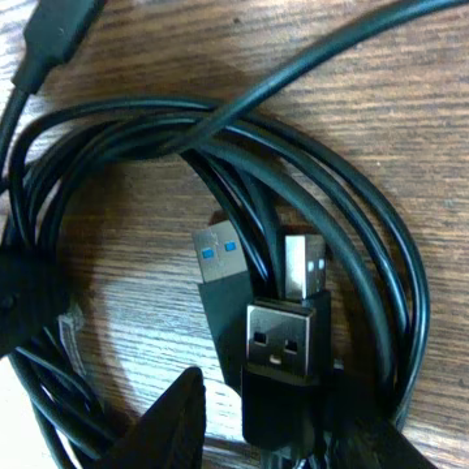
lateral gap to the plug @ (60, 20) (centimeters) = left: 5
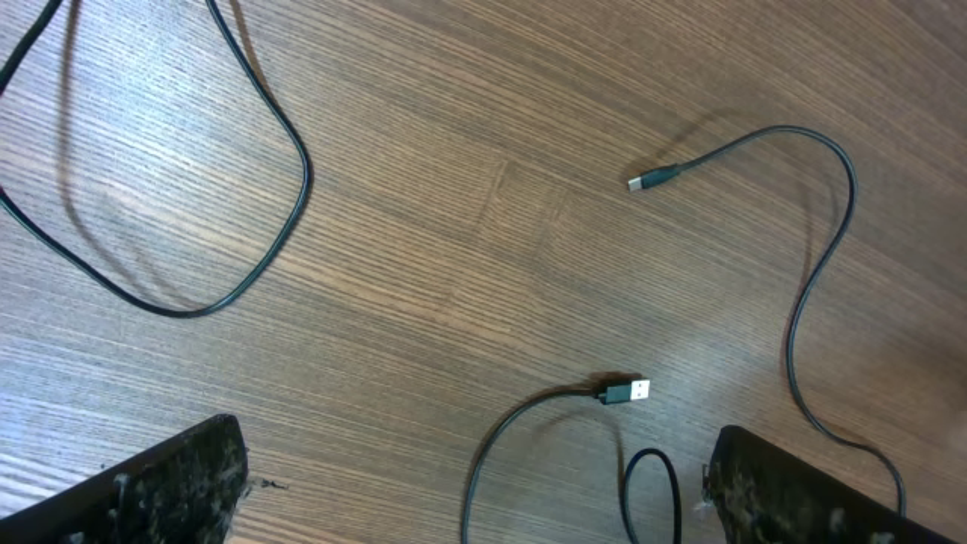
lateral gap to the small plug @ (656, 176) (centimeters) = right: 10
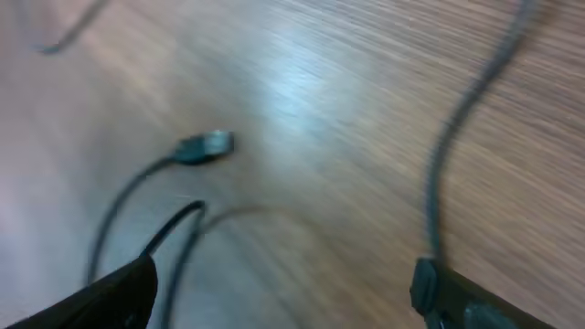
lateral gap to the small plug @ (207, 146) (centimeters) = left: 5
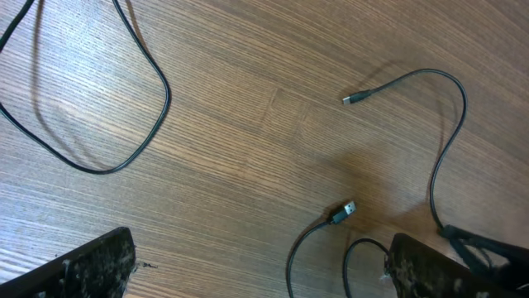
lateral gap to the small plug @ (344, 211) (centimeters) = right: 8
